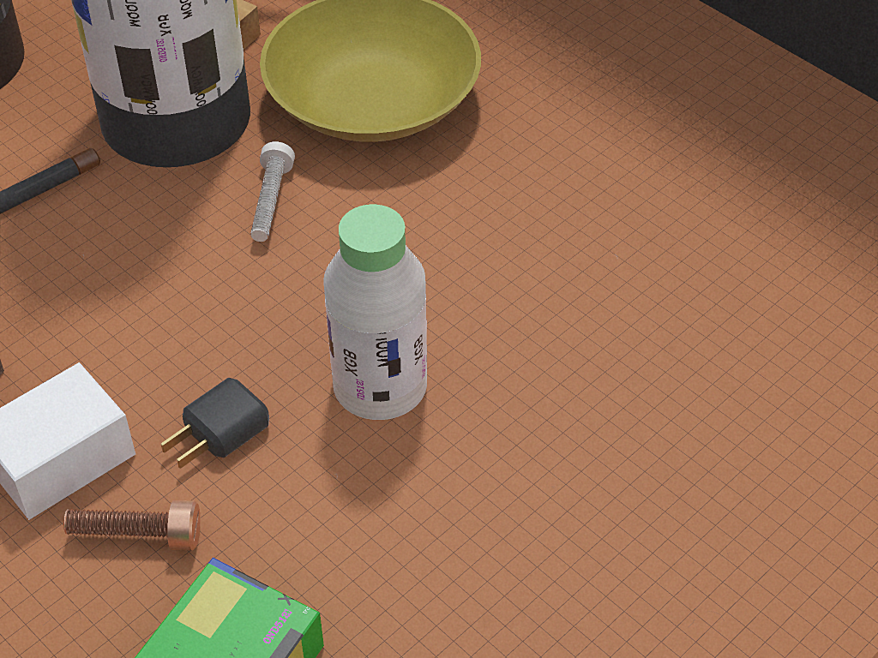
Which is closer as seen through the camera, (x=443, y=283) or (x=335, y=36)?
(x=443, y=283)

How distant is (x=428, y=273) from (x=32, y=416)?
0.224 m

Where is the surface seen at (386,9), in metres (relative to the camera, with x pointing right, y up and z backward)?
(-0.032, 0.193, -0.947)

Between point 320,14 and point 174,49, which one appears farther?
point 320,14

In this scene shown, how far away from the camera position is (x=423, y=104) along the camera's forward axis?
0.919m

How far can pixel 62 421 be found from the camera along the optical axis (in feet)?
2.405

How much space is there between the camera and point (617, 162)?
35.16 inches

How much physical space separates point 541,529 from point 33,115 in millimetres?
408

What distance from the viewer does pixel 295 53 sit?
931mm

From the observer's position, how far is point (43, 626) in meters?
0.701

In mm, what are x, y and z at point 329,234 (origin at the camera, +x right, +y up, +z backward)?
(-60, 52, -857)

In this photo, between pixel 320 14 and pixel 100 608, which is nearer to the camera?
pixel 100 608

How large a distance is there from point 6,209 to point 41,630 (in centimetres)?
26.8

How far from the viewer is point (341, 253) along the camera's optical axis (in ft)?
2.326

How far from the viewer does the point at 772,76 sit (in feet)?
3.085

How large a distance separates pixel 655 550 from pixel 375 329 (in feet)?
0.543

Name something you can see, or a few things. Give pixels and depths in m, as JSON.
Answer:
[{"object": "plug", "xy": [220, 421], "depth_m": 0.753}, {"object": "bolt", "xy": [141, 523], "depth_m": 0.717}]

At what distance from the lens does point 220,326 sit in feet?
2.673
